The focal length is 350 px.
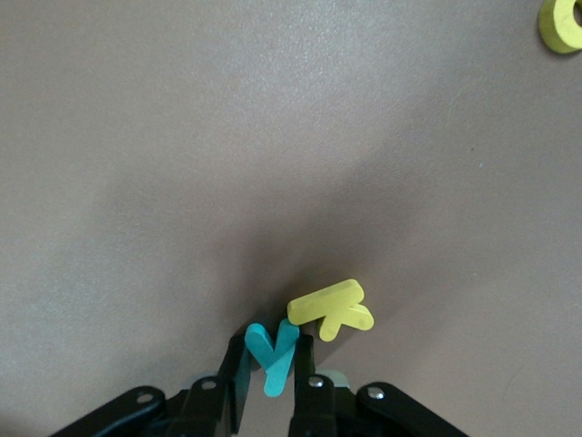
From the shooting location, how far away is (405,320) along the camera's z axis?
0.158 m

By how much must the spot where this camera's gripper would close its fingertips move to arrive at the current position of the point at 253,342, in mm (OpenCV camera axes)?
(-7, -12, -18)

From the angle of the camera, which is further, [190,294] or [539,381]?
[539,381]

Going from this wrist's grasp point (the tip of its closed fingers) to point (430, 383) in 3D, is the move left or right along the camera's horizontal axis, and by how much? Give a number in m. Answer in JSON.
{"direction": "right", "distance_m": 0.075}

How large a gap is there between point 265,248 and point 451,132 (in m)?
0.089

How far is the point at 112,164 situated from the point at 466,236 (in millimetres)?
148

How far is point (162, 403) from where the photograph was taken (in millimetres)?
110

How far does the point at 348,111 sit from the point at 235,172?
0.164ft

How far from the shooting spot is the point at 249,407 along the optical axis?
0.162 metres

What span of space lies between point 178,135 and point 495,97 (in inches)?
4.95

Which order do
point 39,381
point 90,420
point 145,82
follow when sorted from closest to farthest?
point 90,420
point 145,82
point 39,381

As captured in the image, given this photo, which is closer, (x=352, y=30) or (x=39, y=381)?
(x=352, y=30)

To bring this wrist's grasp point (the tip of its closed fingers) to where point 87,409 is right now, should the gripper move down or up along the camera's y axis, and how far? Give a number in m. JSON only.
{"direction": "down", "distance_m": 0.021}

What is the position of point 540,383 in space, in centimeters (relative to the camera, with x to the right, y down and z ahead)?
(12.0, 7.8, 17.0)

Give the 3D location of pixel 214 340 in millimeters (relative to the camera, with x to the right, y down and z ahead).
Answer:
(-35, 52, 153)

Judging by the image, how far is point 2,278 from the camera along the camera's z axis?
0.141m

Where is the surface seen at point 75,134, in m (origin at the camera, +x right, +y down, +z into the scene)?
(-0.082, -0.033, 0.132)

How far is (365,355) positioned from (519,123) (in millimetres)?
119

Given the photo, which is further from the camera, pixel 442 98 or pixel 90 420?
pixel 442 98

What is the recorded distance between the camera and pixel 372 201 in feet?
0.476

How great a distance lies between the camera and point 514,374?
0.168 m

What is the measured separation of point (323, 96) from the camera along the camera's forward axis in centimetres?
13.5

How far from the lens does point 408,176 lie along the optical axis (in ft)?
0.473

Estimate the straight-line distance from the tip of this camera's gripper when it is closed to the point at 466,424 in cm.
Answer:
10.3

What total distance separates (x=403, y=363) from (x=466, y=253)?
0.058 m

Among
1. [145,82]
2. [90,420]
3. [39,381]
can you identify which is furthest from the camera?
[39,381]

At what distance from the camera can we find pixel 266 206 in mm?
143
